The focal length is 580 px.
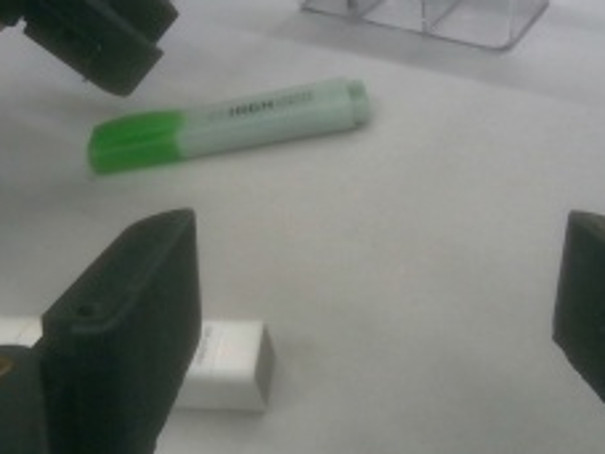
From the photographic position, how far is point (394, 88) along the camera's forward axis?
0.856ft

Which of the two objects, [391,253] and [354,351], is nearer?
[354,351]

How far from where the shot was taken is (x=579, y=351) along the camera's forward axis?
91 millimetres

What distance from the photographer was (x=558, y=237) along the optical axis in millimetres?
188

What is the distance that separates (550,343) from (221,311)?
102 mm

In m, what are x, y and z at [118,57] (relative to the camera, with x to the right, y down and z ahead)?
(-0.064, -0.059, 0.202)

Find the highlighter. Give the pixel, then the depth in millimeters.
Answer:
[229, 120], 249 millimeters

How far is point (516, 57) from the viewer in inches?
10.31

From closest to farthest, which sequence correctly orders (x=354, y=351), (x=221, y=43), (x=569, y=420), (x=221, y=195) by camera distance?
(x=569, y=420)
(x=354, y=351)
(x=221, y=195)
(x=221, y=43)

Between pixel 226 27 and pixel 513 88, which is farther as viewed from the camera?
pixel 226 27

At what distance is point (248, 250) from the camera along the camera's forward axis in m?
0.209

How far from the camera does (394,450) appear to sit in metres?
0.152

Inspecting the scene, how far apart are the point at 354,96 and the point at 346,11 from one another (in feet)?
0.290

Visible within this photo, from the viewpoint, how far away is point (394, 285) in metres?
0.188

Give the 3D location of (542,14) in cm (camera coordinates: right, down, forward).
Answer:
(12.2, -10.7, 28.2)

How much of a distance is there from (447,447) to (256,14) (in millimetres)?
265

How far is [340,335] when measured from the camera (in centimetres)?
17.9

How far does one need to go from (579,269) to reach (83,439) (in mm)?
75
